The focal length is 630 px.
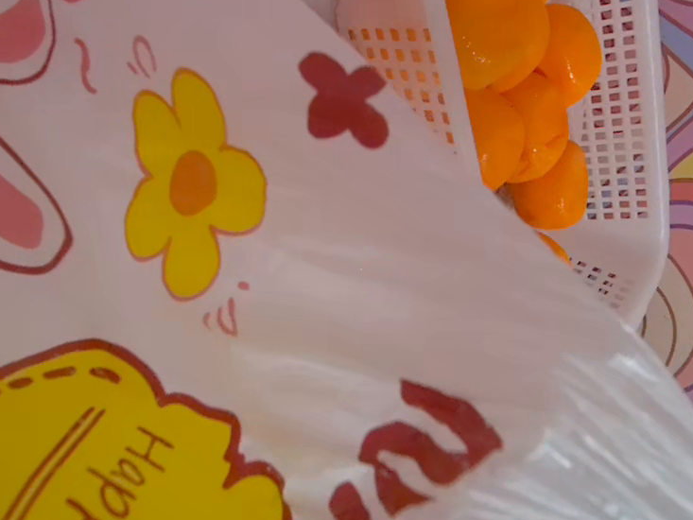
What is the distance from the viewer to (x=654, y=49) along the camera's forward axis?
490 millimetres

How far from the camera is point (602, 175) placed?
56.4 centimetres

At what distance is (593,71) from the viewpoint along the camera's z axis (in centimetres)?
47.6

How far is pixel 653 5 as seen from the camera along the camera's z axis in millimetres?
479

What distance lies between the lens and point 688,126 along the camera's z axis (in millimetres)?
653
